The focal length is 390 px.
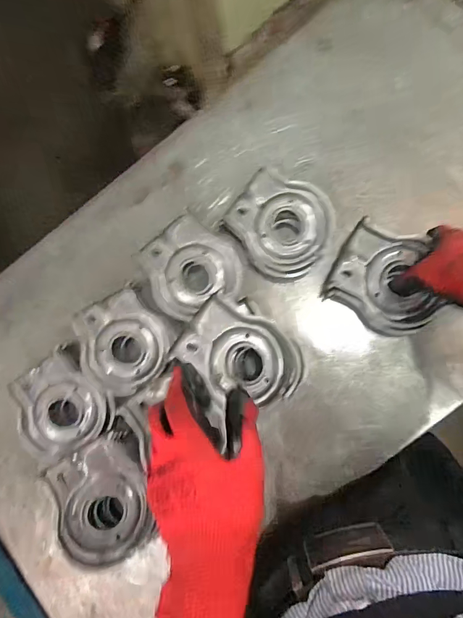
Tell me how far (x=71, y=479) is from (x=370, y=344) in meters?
0.382

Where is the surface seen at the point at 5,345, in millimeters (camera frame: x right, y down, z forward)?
(-311, 51, 532)

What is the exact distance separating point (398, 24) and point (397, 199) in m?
0.243

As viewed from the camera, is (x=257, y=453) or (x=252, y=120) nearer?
(x=257, y=453)

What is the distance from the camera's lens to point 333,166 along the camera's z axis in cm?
51.7

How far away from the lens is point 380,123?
20.39 inches

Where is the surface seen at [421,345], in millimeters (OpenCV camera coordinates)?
(230, 45, 468)

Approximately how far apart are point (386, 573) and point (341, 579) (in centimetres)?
3.5

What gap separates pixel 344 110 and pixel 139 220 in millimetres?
318

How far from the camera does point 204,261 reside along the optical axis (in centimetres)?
47.8

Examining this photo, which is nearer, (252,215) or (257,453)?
(257,453)

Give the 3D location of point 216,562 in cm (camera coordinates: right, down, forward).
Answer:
(-0.9, 16.0, 24.4)

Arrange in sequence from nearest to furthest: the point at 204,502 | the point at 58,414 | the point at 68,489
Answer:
the point at 204,502 → the point at 68,489 → the point at 58,414

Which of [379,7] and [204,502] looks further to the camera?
[379,7]

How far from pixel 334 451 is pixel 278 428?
7.1cm

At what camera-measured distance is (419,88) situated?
1.671ft

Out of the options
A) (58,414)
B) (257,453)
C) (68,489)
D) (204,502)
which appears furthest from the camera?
(58,414)

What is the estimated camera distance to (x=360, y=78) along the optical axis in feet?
1.720

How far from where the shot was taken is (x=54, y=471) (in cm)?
42.9

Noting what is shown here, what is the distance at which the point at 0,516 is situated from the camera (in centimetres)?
52.2

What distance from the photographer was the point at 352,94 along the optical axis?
52.6cm

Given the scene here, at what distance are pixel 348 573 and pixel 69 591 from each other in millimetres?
387

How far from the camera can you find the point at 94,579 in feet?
1.605
